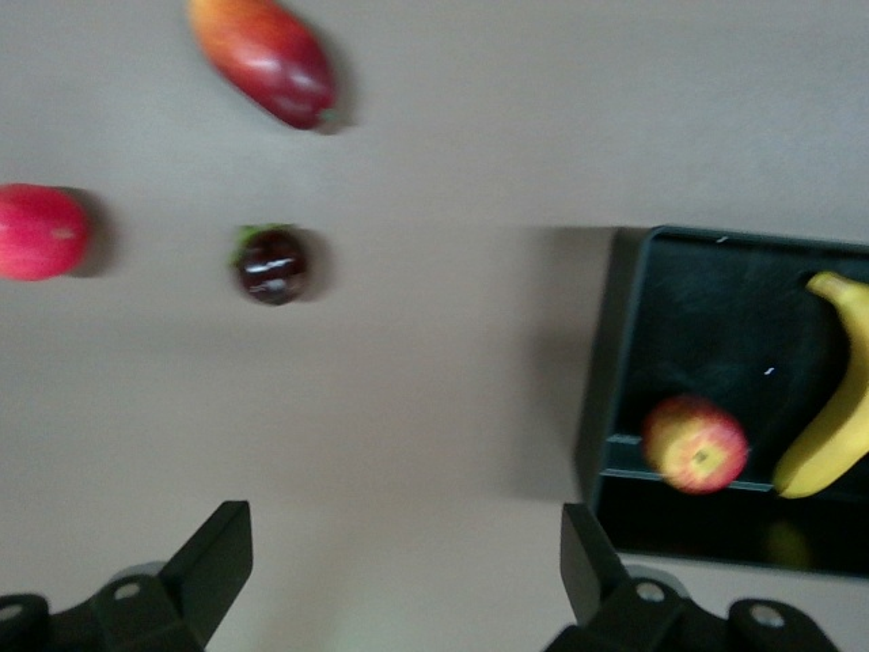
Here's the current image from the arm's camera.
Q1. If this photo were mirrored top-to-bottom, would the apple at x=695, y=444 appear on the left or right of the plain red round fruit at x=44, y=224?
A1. Right

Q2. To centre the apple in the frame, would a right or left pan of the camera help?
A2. Right

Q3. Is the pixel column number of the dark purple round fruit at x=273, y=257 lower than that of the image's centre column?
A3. Yes

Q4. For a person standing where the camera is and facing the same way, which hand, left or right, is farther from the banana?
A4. Left

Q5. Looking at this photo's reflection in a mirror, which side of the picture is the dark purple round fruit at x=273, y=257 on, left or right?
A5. Right

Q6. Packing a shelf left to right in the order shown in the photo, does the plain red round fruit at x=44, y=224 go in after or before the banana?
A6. Before

